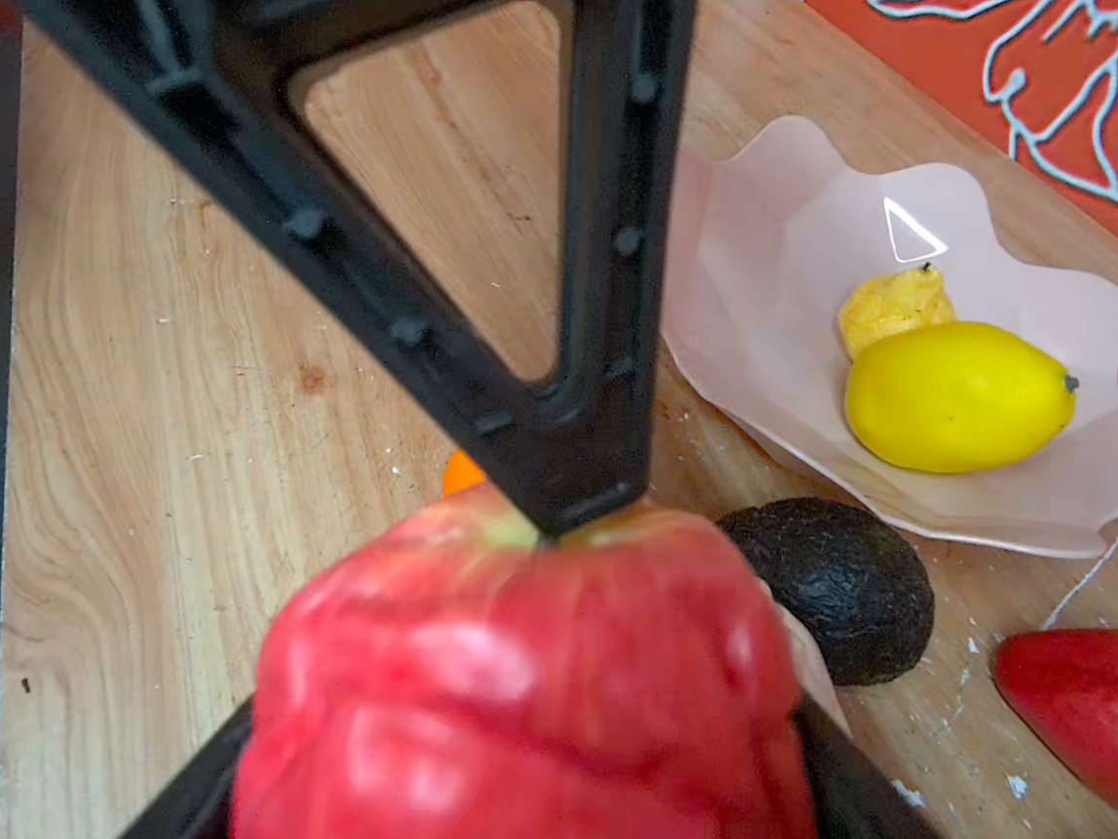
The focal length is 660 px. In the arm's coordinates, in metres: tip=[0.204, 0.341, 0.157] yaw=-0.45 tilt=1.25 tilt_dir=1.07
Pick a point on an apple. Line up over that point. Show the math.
Apple: at (524, 743)
Where the gripper would land: (531, 722)
Gap right in the image ≈ -0.006 m
Gap up in the image ≈ -0.012 m
Image right, in the arm's axes = (cos(yaw), sin(yaw)) = (cos(-0.45), sin(-0.45)) = (0.900, -0.435)
Image up, in the arm's axes = (-sin(yaw), cos(yaw)) = (0.435, 0.900)
Move = gap right × image right + gap up × image up = -0.006 × (0.900, -0.435) + (-0.012) × (0.435, 0.900) = (-0.011, -0.008) m
New position = tip + move = (0.204, 0.341) + (-0.011, -0.008) = (0.193, 0.333) m
Distance to move = √((-0.011)² + (-0.008)²) = 0.014 m
Lined up before moving (within 0.02 m)? 0.014 < 0.02, so yes
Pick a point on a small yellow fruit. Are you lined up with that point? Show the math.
Small yellow fruit: at (896, 309)
Where the gripper would land: (531, 722)
Gap right in the image ≈ 0.196 m
Gap up in the image ≈ 0.213 m
Image right, in the arm's axes = (cos(yaw), sin(yaw)) = (cos(-0.45), sin(-0.45)) = (0.900, -0.435)
Image up, in the arm's axes = (-sin(yaw), cos(yaw)) = (0.435, 0.900)
Move = gap right × image right + gap up × image up = 0.196 × (0.900, -0.435) + 0.213 × (0.435, 0.900) = (0.269, 0.106) m
New position = tip + move = (0.204, 0.341) + (0.269, 0.106) = (0.473, 0.447) m
Distance to move = √(0.269² + 0.106²) = 0.289 m
Lined up (within 0.02 m)? 0.289 ≥ 0.02, so no
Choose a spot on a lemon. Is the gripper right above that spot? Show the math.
Lemon: at (952, 401)
Where the gripper would land: (531, 722)
Gap right in the image ≈ 0.191 m
Gap up in the image ≈ 0.150 m
Image right, in the arm's axes = (cos(yaw), sin(yaw)) = (cos(-0.45), sin(-0.45)) = (0.900, -0.435)
Image up, in the arm's axes = (-sin(yaw), cos(yaw)) = (0.435, 0.900)
Move = gap right × image right + gap up × image up = 0.191 × (0.900, -0.435) + 0.150 × (0.435, 0.900) = (0.237, 0.052) m
New position = tip + move = (0.204, 0.341) + (0.237, 0.052) = (0.441, 0.393) m
Distance to move = √(0.237² + 0.052²) = 0.243 m
Lined up (within 0.02 m)? 0.243 ≥ 0.02, so no
